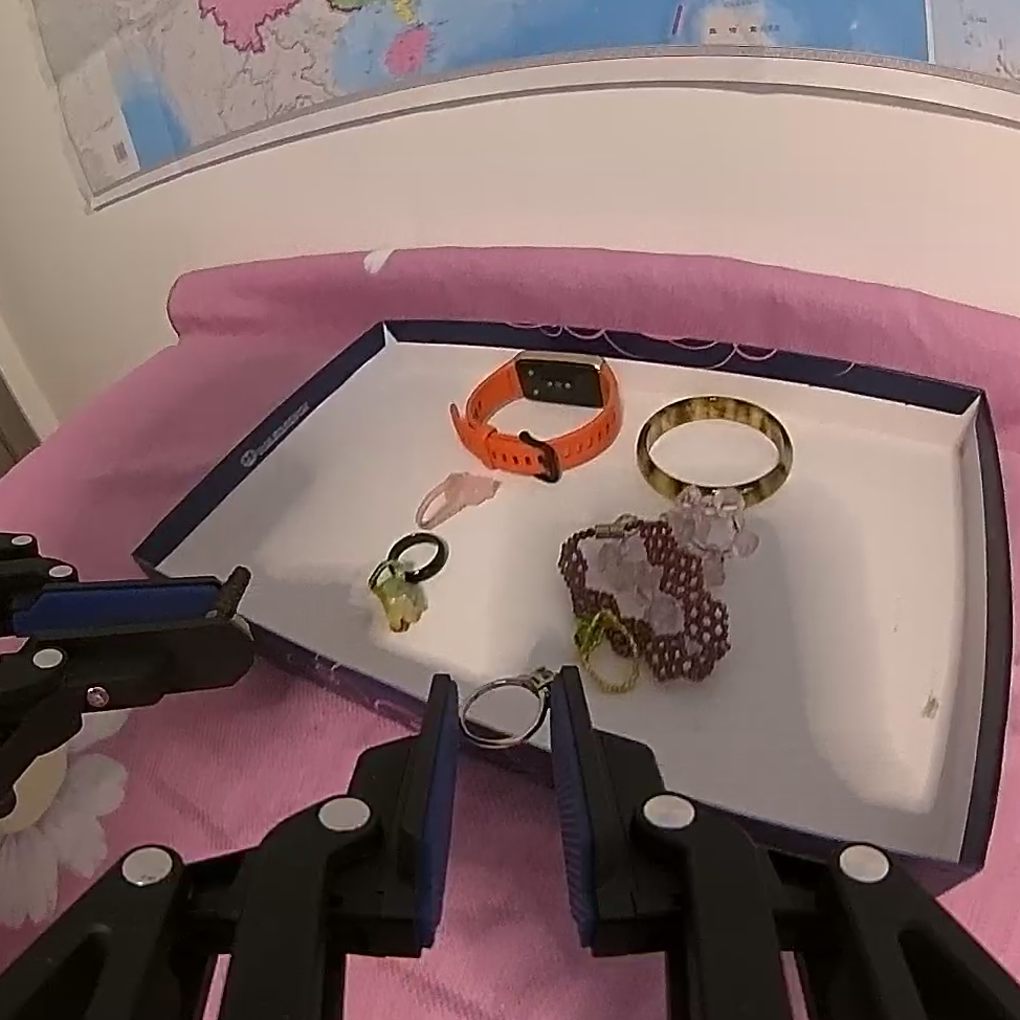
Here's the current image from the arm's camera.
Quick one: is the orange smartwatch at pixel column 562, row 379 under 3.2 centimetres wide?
No.
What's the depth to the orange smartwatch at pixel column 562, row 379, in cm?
27.6 centimetres.
